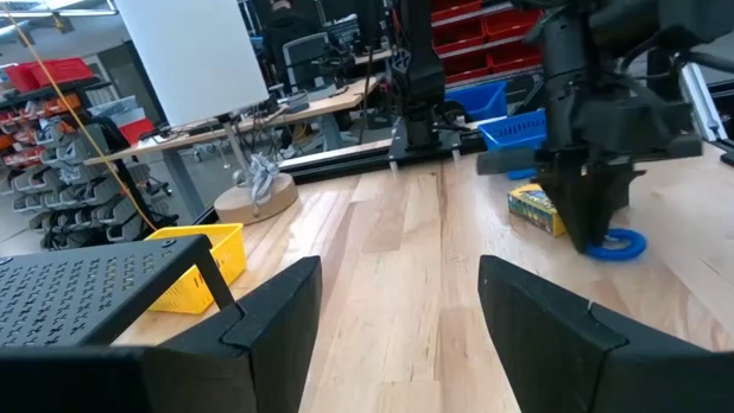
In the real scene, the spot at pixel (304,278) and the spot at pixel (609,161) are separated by 319 millimeters, point to point.
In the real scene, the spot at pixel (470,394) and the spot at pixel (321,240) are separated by 296 millimeters, point to point.
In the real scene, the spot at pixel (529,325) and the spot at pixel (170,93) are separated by 587 millimeters, point to point.
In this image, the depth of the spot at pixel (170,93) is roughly 541 millimeters.
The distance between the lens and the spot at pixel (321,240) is 506 millimeters.
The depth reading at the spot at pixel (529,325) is 79 millimeters.
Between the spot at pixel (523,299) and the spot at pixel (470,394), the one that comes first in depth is the spot at pixel (523,299).
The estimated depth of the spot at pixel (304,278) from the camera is 89 millimeters.
